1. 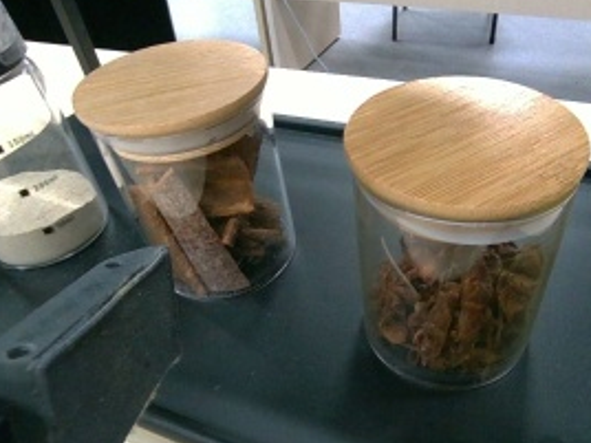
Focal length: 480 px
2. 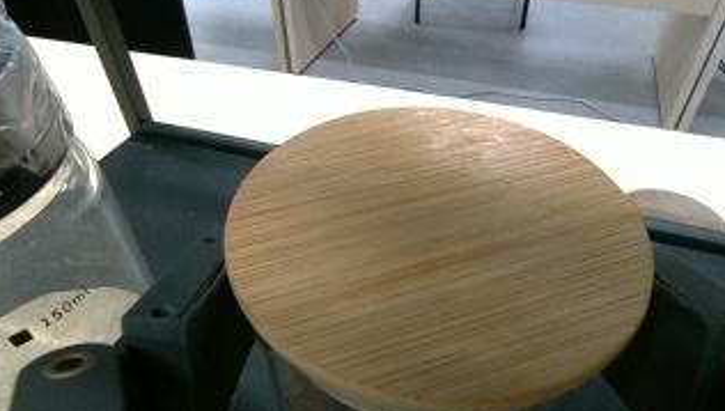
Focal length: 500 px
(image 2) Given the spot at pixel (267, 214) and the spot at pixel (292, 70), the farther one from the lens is the spot at pixel (292, 70).
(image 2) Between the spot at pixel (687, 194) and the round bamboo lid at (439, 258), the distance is 230 millimeters.
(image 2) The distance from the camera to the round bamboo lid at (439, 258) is 64 millimeters.
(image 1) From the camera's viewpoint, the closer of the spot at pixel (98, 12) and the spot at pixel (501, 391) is the spot at pixel (501, 391).
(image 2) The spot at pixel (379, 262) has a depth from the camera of 63 millimeters.
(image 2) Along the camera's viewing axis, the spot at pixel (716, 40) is 1229 millimeters out.
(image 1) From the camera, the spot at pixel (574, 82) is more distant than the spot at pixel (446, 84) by 1479 millimeters.
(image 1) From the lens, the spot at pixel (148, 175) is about 171 millimeters away.
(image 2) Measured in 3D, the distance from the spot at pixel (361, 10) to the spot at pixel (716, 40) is 1317 millimeters.
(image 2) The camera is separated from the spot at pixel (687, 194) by 239 millimeters.
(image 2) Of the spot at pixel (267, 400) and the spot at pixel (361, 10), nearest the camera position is the spot at pixel (267, 400).
